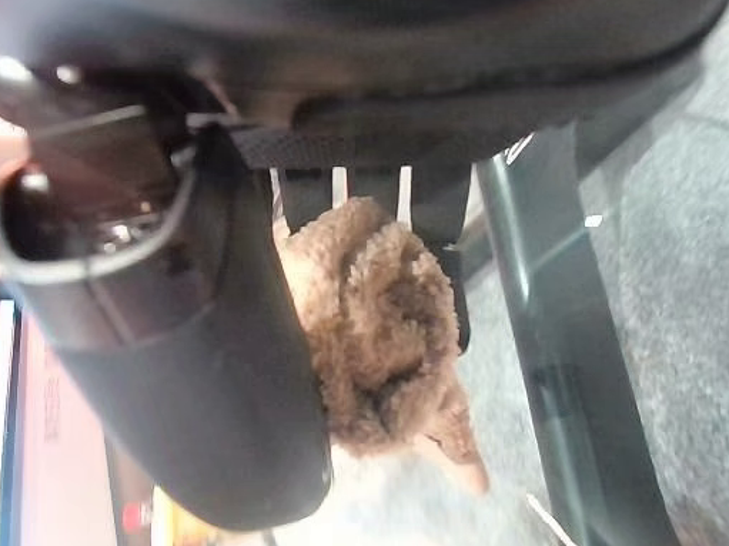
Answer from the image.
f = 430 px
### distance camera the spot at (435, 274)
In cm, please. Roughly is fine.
Its depth is about 9 cm.

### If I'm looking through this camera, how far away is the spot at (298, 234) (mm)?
Its depth is about 90 mm.

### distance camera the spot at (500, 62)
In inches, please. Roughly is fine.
Around 2 in.

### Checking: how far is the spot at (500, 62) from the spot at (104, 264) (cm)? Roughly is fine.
5 cm

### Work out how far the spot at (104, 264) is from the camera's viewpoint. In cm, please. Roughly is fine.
Around 5 cm.

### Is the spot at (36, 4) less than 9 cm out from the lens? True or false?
True

